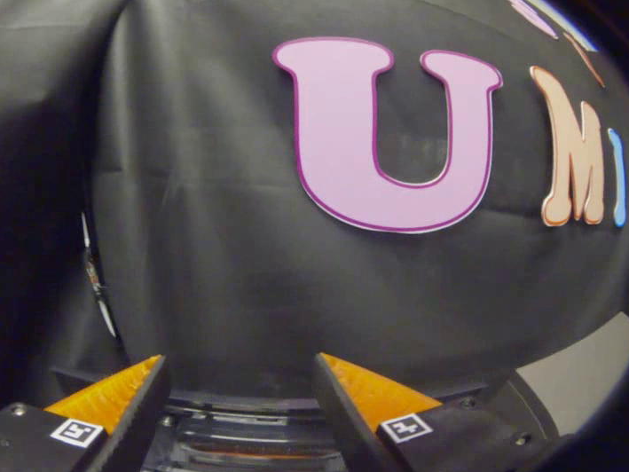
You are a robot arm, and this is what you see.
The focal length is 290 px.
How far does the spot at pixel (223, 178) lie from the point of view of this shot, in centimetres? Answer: 35.0cm.
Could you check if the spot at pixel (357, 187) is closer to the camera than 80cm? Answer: Yes.
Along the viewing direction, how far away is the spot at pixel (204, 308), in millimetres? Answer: 377mm.
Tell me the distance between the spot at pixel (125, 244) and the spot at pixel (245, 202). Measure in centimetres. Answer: 16.3cm.
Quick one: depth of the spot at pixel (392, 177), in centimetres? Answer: 35.9cm.
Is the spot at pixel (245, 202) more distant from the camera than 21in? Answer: No.
